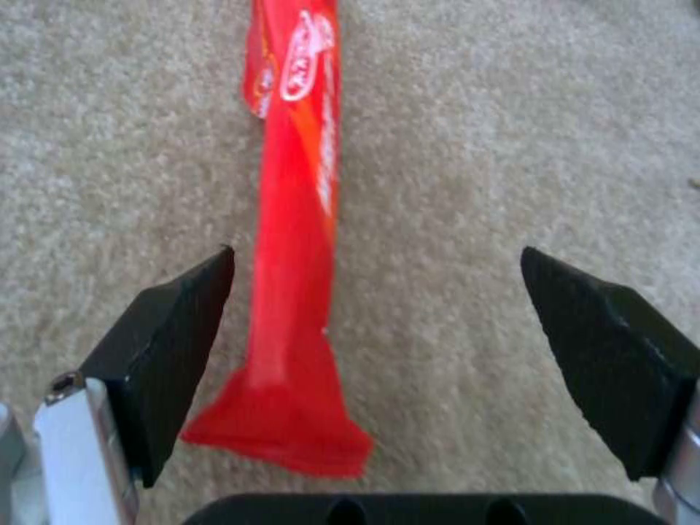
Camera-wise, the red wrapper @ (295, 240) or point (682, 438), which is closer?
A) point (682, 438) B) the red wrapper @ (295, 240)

A

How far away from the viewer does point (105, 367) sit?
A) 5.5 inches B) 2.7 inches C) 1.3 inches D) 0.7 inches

B

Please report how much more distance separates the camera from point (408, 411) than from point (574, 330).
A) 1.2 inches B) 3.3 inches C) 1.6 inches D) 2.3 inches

A

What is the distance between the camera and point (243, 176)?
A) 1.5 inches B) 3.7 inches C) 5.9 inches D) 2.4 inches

C

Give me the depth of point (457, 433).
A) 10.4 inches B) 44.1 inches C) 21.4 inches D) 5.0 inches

D

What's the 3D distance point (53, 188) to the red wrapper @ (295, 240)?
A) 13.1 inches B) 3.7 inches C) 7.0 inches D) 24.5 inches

B

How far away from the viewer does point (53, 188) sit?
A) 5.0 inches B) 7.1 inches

A

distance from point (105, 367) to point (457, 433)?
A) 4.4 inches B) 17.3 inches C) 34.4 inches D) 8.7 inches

A

